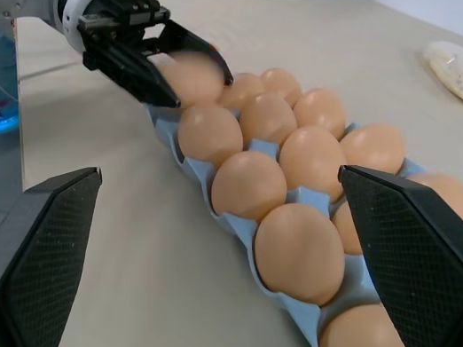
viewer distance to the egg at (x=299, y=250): 17 cm
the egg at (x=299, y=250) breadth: 4 cm
